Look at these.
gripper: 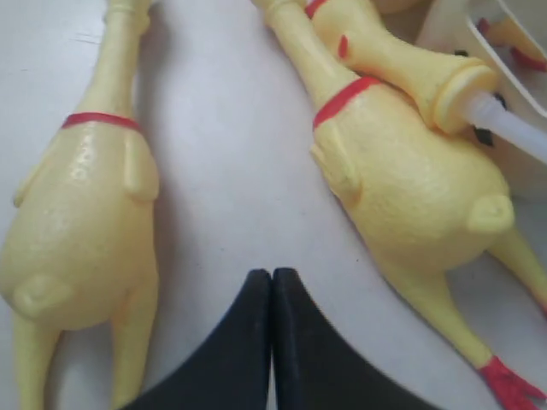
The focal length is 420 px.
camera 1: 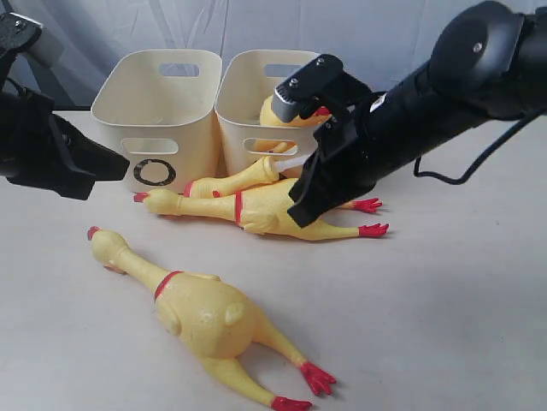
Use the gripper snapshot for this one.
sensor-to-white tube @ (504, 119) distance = 21 centimetres.
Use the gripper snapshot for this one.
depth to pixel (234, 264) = 28 centimetres.
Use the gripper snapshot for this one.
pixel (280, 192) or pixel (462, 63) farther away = Pixel (280, 192).
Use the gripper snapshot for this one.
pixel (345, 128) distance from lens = 25 centimetres.
